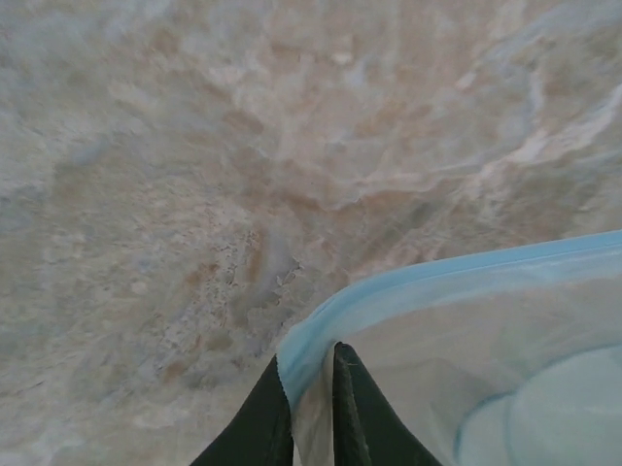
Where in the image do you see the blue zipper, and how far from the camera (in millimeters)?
(437, 282), 142 millimeters

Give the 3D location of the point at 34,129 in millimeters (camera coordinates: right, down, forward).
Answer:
(-106, -41, 145)

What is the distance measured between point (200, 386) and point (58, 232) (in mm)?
76

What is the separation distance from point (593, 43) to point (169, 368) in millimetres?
224

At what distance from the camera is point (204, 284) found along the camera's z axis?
0.14 metres

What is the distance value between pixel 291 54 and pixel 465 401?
151 mm

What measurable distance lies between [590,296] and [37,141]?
220 mm

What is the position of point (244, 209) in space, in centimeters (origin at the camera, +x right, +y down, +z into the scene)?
(-2.5, -1.0, 14.3)

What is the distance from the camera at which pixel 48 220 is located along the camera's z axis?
0.452 ft

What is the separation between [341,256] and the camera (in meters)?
0.14

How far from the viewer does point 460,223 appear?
5.80 inches

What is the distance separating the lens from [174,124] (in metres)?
0.15

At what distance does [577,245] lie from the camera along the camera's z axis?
0.487ft

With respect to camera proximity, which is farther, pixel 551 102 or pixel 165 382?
pixel 551 102

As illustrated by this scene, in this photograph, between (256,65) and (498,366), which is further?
(256,65)

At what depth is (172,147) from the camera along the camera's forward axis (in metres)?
0.15

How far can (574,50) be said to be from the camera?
0.554 ft
